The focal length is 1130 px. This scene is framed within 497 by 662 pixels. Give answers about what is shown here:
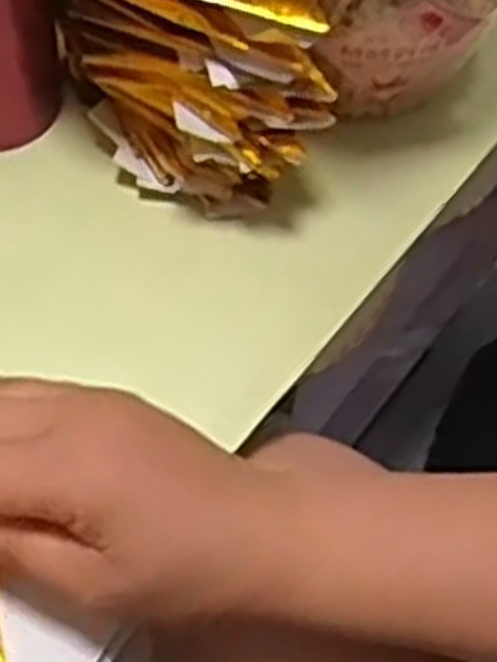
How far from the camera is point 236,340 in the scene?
0.513 m

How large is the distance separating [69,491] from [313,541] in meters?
0.083

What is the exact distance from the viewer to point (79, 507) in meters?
0.365

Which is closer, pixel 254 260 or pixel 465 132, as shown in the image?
pixel 254 260

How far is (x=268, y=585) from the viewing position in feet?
1.245

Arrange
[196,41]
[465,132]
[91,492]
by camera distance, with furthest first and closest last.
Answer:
[465,132]
[196,41]
[91,492]

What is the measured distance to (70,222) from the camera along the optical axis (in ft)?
1.709

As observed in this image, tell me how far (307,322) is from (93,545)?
0.176m

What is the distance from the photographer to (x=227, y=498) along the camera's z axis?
0.382m

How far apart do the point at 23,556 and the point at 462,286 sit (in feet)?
2.001

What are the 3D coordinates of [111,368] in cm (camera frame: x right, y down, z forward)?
(-6.2, 1.7, 51.2)

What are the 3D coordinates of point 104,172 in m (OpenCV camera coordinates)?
(-0.067, -0.074, 0.520)

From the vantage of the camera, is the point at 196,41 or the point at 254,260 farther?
the point at 254,260

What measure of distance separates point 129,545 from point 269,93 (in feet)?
0.640

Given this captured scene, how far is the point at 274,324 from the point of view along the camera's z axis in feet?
1.678

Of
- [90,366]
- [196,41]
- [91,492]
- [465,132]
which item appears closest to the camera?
[91,492]

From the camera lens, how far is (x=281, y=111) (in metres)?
0.462

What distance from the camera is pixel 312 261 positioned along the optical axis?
517 millimetres

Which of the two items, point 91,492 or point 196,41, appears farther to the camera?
point 196,41

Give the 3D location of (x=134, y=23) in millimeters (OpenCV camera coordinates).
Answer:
(-48, -131, 470)

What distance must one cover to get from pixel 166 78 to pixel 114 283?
0.328 feet

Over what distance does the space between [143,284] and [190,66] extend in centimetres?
10.7

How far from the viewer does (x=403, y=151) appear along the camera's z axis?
557 millimetres
